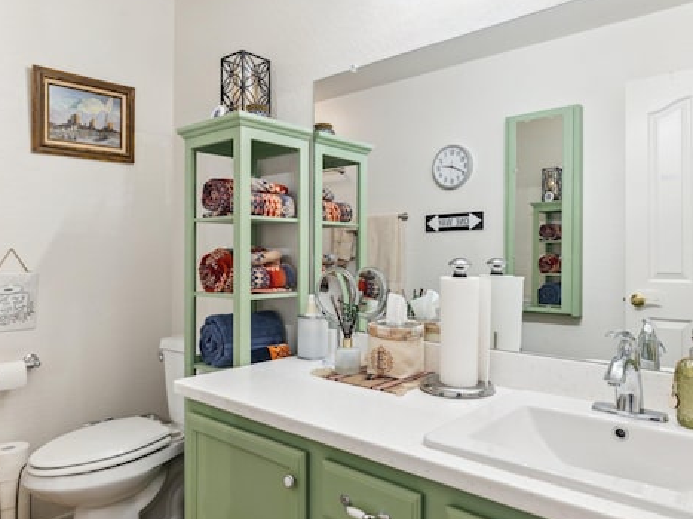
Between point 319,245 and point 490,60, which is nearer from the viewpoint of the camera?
point 490,60

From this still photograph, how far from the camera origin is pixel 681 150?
3.80ft

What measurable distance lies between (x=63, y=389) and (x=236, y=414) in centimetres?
137

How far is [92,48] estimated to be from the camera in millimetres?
2313

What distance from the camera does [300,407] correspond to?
1.20 metres

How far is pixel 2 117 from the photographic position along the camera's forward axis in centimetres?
206

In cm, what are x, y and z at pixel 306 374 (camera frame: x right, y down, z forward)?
(-12, 34, 154)

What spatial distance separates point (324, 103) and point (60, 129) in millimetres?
1212

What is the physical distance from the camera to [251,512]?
1.25 m

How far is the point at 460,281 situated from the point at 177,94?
6.28 ft

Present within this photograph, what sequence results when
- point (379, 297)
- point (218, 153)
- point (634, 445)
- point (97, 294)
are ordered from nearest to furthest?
point (634, 445)
point (379, 297)
point (218, 153)
point (97, 294)

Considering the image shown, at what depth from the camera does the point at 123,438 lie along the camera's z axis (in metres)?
1.91

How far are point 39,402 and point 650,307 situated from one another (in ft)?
7.48

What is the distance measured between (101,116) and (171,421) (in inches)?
55.6

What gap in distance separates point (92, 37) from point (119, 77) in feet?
0.64

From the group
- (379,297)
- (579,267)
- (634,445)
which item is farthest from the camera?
(379,297)

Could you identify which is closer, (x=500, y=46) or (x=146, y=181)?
(x=500, y=46)

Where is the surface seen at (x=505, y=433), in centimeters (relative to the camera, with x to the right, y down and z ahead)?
(34, 37, 111)

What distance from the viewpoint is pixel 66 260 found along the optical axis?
226cm

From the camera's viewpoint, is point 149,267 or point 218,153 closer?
point 218,153

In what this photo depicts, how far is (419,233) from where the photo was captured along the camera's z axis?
5.26 feet

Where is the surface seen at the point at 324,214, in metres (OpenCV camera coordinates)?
(-0.08, -0.17, 1.87)

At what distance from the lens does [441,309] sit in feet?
4.40
